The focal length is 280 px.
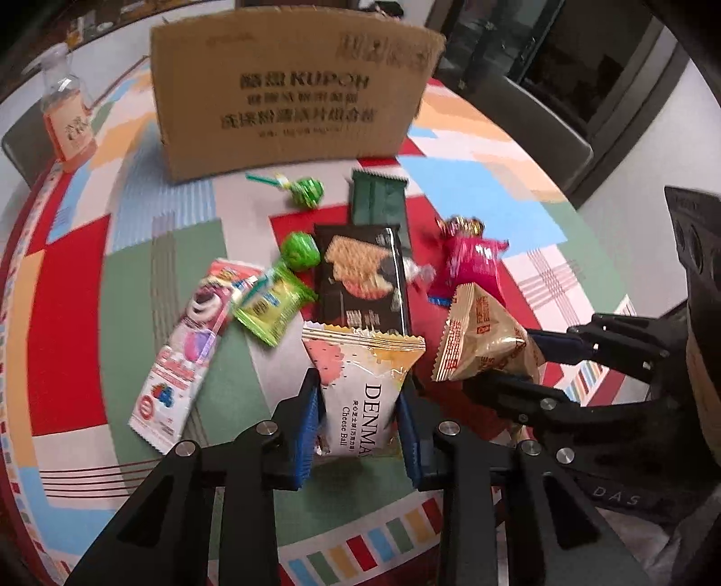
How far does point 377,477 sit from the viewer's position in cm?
13.5

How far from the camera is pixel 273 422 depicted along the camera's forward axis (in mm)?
83

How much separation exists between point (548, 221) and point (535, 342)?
0.289m

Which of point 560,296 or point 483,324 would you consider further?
point 560,296

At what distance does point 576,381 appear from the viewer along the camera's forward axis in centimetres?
19.4

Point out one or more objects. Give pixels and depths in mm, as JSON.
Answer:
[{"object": "Cheese Ball packet", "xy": [361, 383], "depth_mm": 103}, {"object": "cardboard box", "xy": [289, 90], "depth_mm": 160}, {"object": "black cracker packet", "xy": [363, 275], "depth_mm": 169}]

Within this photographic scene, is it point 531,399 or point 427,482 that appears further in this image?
point 531,399

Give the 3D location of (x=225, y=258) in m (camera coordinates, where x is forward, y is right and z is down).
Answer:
(0.176, -0.092, -0.033)

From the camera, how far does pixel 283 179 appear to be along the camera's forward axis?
0.573ft

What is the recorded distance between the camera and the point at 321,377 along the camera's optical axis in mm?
104

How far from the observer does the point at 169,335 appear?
14.4cm

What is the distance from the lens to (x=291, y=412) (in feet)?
0.288

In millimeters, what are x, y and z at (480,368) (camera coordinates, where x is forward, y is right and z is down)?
(117, 57, 29)

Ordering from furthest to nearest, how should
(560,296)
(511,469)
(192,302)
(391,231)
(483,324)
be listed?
(560,296) > (391,231) > (192,302) > (483,324) > (511,469)

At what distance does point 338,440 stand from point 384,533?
0.271 feet

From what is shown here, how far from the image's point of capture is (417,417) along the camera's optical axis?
3.47 inches

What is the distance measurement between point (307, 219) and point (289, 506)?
197 millimetres

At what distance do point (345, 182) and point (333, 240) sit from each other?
0.091 meters
